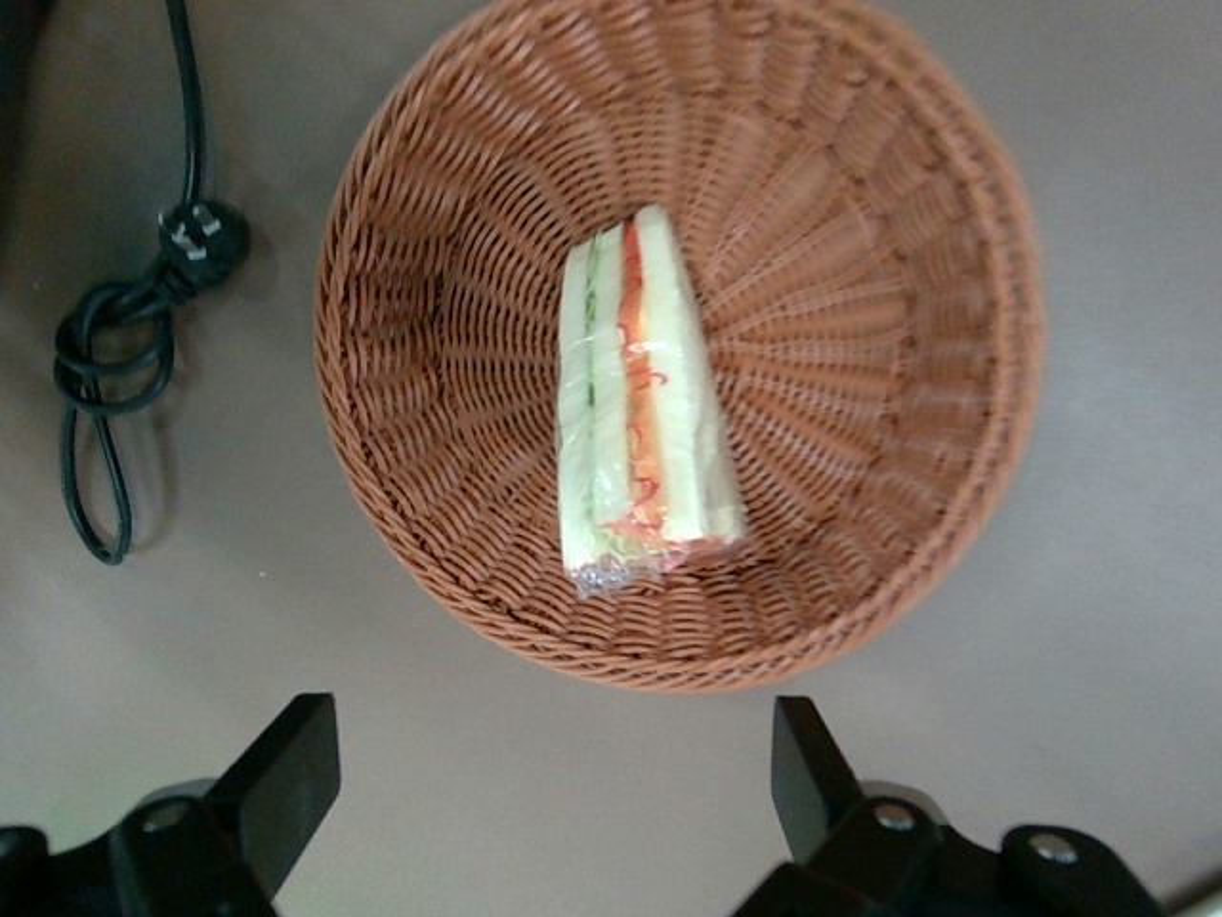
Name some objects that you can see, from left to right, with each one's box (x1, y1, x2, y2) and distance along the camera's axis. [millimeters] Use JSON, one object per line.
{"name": "black power cord", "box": [53, 0, 248, 565], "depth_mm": 351}
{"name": "brown wicker basket", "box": [317, 0, 1043, 692], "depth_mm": 312}
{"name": "wrapped sandwich", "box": [558, 206, 743, 596], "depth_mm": 248}

